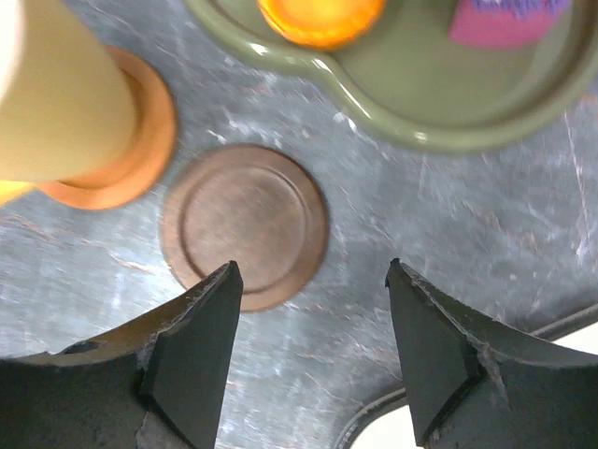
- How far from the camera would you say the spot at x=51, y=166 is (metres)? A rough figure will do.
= 0.17
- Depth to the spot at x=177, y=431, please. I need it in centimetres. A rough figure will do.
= 8
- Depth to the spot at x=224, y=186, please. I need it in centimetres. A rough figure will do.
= 22
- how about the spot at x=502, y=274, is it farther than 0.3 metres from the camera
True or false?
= false
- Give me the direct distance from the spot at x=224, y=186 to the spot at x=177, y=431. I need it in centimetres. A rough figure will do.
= 15
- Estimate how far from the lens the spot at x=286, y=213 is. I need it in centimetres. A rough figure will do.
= 22
